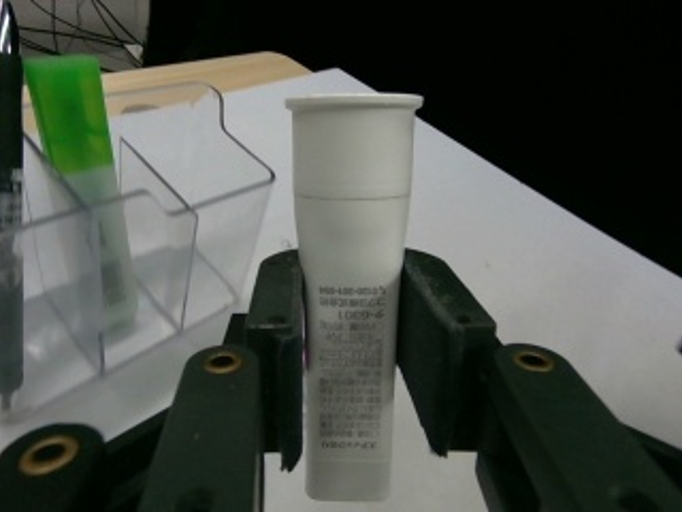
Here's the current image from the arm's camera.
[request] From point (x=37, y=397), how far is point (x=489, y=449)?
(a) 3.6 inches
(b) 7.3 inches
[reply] b
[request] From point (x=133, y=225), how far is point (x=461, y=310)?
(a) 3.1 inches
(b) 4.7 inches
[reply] b
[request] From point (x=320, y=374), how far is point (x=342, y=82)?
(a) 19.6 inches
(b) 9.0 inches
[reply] a
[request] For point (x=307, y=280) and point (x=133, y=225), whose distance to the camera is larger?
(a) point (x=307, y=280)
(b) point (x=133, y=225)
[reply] b
